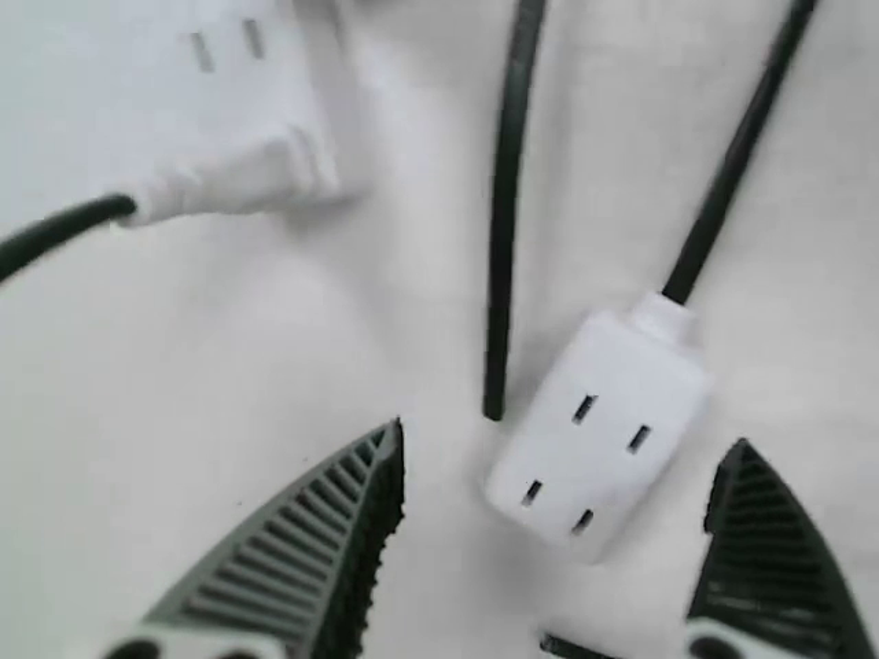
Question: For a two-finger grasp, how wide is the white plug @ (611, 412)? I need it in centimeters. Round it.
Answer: 3 centimeters

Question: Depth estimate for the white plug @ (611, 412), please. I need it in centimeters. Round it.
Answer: 13 centimeters

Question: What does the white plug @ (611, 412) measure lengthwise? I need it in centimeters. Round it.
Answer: 6 centimeters

